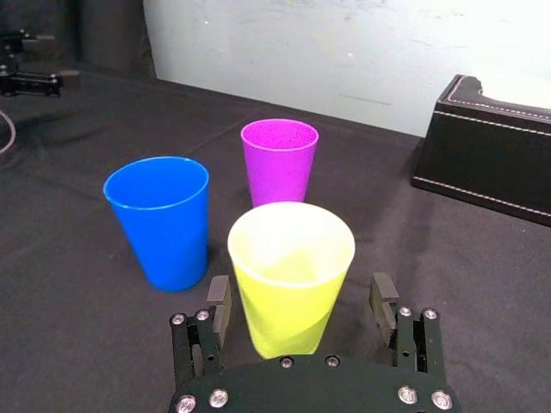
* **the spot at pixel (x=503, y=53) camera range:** 0.591m
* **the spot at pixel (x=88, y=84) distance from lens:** 0.642m
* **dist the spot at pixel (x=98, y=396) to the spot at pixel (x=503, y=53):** 0.743m
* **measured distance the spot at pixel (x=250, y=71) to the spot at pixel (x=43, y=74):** 0.589m
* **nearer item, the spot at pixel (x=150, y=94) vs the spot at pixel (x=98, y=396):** the spot at pixel (x=98, y=396)
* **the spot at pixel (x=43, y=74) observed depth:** 0.359m
